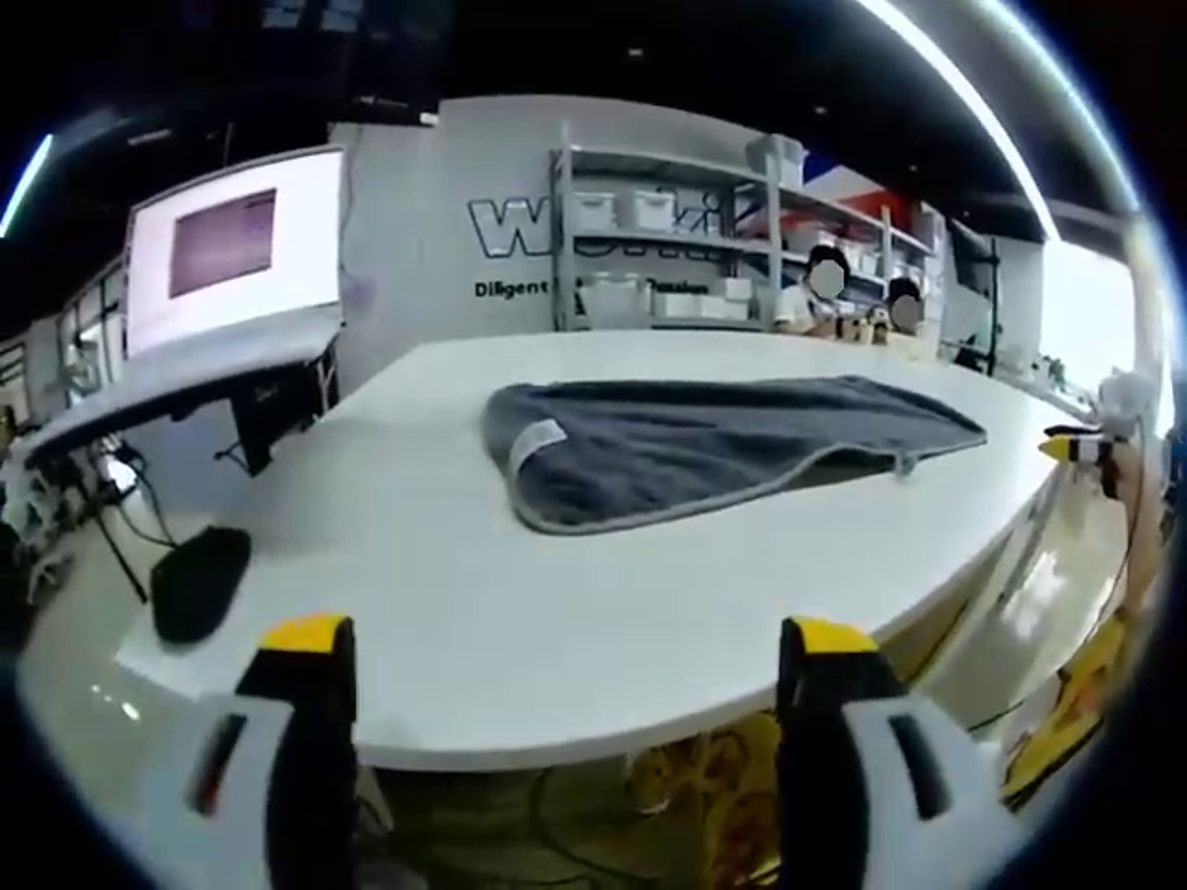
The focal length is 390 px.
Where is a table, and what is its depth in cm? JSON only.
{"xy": [462, 631], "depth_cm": 15.8}
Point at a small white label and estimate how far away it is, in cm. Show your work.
Location: (538, 440)
Edge pixels: (507, 464), (558, 423)
Span in the image = √((558 − 507)² + (464 − 423)²) = 65 px
True span ≈ 4.8 cm
Distance = focal length × true span / span in the image = 390 × 4.8 / 65 = 28.8 cm
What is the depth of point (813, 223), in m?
2.908
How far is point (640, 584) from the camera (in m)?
0.188
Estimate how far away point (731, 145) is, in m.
2.490
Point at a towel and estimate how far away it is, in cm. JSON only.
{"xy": [724, 440], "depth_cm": 32.2}
